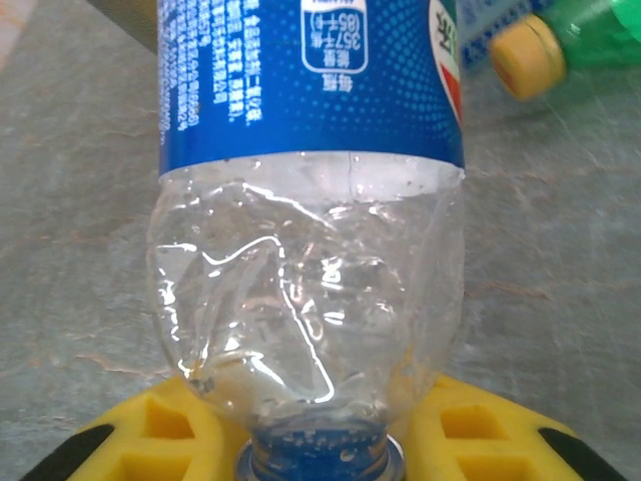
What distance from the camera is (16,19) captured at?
592 mm

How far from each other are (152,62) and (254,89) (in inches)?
14.18

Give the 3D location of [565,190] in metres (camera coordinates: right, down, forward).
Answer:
(0.107, -0.021, 0.172)

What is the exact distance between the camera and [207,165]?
0.065m

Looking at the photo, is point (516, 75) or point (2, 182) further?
point (2, 182)

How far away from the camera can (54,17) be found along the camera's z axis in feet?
1.646

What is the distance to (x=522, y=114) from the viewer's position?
192 mm

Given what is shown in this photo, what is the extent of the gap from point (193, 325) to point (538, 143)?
182mm

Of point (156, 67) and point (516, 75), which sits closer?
point (516, 75)

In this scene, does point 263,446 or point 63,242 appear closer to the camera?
point 263,446

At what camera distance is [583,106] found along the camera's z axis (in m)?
0.180

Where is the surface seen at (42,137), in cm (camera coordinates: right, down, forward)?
(-29.8, -10.5, 40.9)

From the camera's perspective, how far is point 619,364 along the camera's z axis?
0.145 meters

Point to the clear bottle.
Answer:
(305, 291)

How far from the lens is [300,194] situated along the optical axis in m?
0.061

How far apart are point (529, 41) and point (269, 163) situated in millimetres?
145

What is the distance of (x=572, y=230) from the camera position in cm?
16.6
